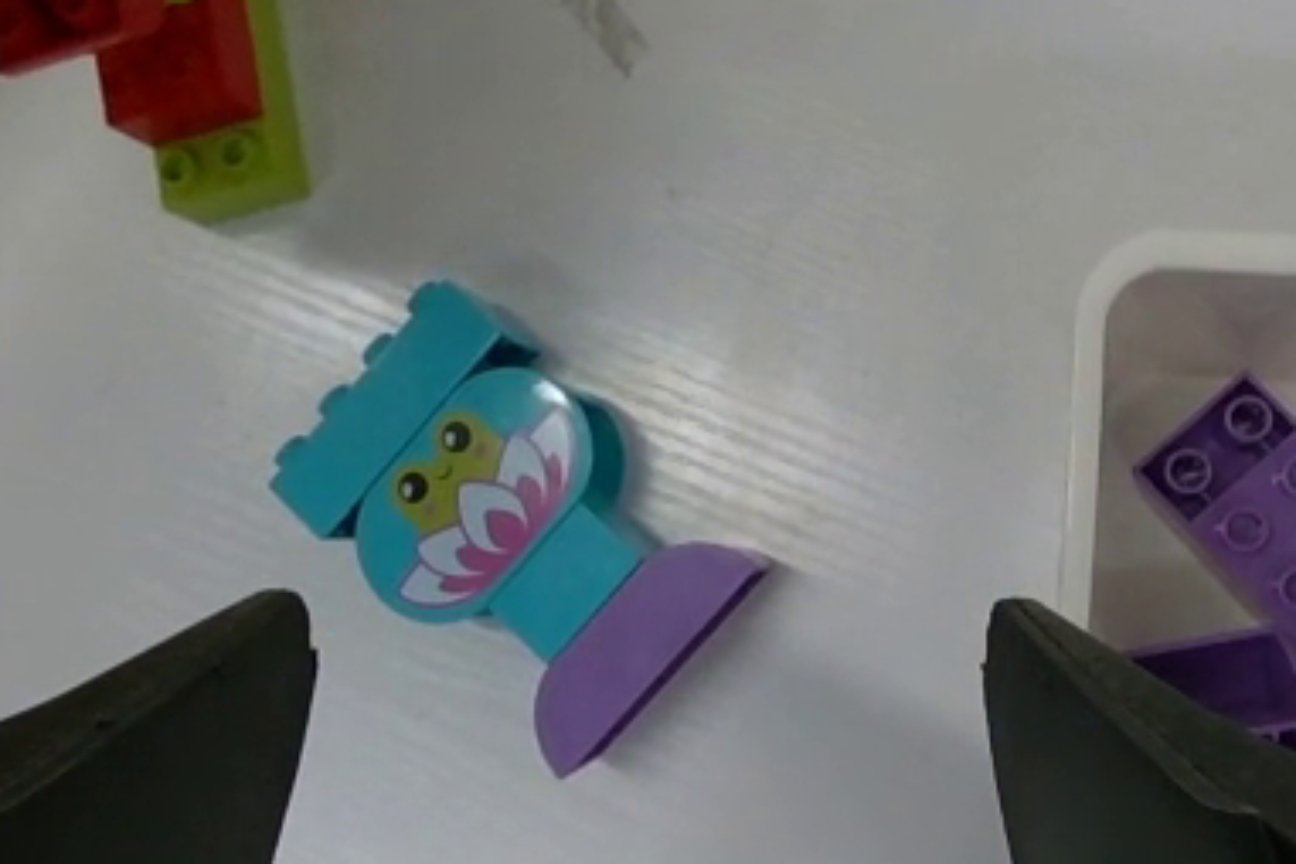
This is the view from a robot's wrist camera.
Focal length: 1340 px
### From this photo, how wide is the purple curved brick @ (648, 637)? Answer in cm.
Approx. 2.0 cm.

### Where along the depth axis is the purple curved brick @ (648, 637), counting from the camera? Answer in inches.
Approx. 11.3 in.

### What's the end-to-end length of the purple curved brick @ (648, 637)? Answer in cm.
Approx. 5.8 cm.

